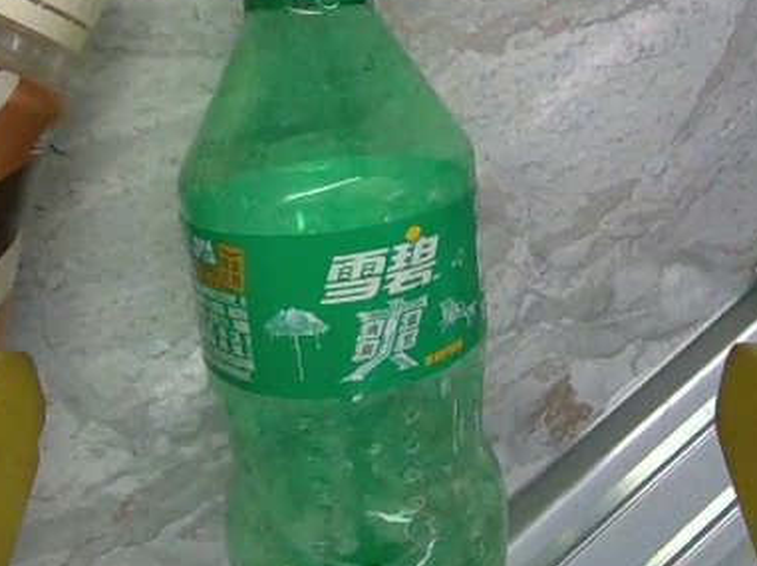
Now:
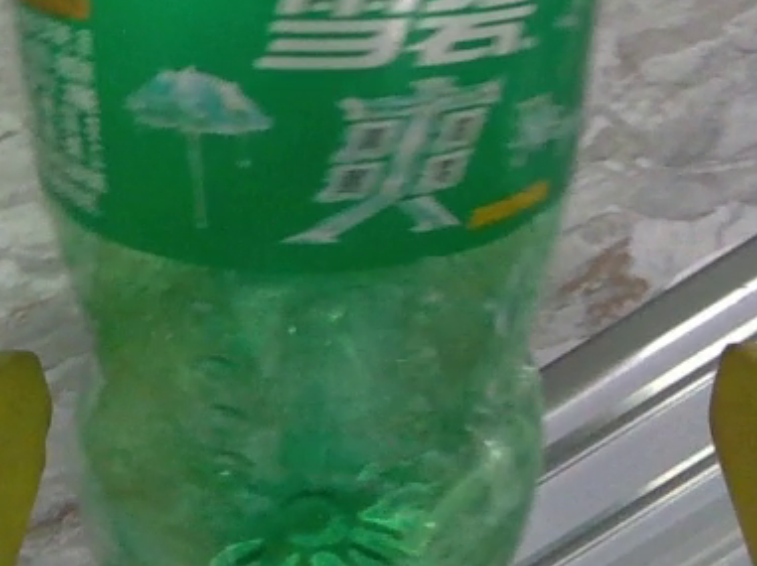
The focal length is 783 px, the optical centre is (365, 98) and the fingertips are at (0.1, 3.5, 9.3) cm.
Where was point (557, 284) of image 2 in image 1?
[525, 414]
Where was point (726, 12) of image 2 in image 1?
[597, 216]
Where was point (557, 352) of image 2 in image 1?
[535, 467]
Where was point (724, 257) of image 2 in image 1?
[648, 382]
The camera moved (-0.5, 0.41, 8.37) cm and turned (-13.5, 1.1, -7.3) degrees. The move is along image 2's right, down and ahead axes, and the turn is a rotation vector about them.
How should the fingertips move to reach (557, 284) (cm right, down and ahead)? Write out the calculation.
Match in image 1: (525, 414)
Lens distortion: small
Corrected for the turn = (525, 414) rotated by (13.5, -1.1, 7.3) degrees = (472, 230)
Shift in x = 472 - 557 = -85 px
Pixels from centre = 472 - 365 = 107 px
Depth = (focal length * move right - pixels from centre * move ahead) / shift = (783 * (-0.5) - 107 * 8.37) / (-85) = (-391.5 - 895.59) / (-85) = -1287.09 / (-85) = 15.1 cm
Right of the camera = (x - centre x) * depth / focal length = (557 - 365) * 15.1 / 783 = 3.7 cm
Down from the camera = (y - centre y) * depth / focal length = (284 - 98) * 15.1 / 783 = 3.6 cm
From the fingertips = (right, down, depth) - fingertips = (3.7, 3.6, 15.1) - (0.1, 3.5, 9.3) = (3.6, 0.1, 5.8) cm
Between the fingers? no
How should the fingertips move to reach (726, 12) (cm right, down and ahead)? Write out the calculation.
Match in image 1: (597, 216)
Lens distortion: small
Corrected for the turn = (597, 216) rotated by (13.5, -1.1, 7.3) degrees = (573, 58)
Shift in x = 573 - 726 = -153 px
Pixels from centre = 573 - 365 = 208 px
Depth = (focal length * move right - pixels from centre * move ahead) / shift = (783 * (-0.5) - 208 * 8.37) / (-153) = (-391.5 - 1740.96) / (-153) = -2132.46 / (-153) = 13.9 cm
Right of the camera = (x - centre x) * depth / focal length = (726 - 365) * 13.9 / 783 = 6.4 cm
Down from the camera = (y - centre y) * depth / focal length = (12 - 98) * 13.9 / 783 = -1.5 cm
From the fingertips = (right, down, depth) - fingertips = (6.4, -1.5, 13.9) - (0.1, 3.5, 9.3) = (6.3, -5.0, 4.6) cm
Between the fingers? no
